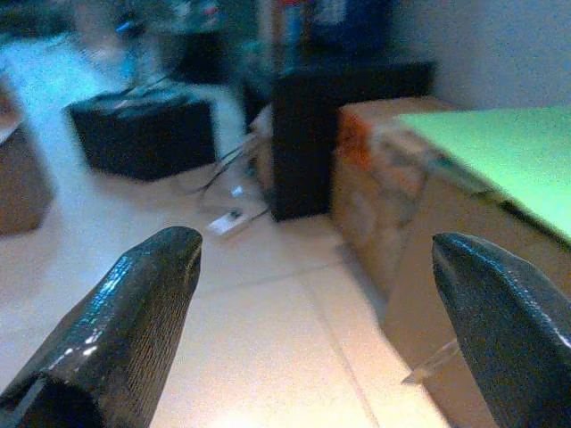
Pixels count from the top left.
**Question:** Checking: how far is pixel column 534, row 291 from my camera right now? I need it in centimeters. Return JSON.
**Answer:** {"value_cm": 6.9}

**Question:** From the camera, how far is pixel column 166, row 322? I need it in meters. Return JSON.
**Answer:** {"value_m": 0.079}

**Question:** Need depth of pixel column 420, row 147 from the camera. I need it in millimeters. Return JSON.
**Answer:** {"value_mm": 822}

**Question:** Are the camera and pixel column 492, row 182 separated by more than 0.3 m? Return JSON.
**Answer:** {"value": true}

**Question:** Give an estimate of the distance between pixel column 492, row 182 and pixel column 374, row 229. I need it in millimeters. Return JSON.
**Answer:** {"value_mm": 508}

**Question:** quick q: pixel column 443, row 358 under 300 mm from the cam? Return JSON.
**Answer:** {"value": false}

